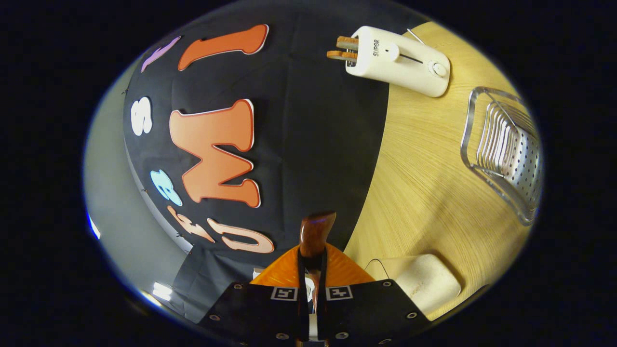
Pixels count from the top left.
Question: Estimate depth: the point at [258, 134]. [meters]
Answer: 0.375 meters

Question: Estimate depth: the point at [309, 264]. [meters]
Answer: 0.107 meters

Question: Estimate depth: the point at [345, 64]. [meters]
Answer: 0.288 meters

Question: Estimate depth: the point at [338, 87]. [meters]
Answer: 0.329 meters

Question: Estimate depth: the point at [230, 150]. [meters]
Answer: 0.389 meters

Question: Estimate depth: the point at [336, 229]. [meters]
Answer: 0.594 meters

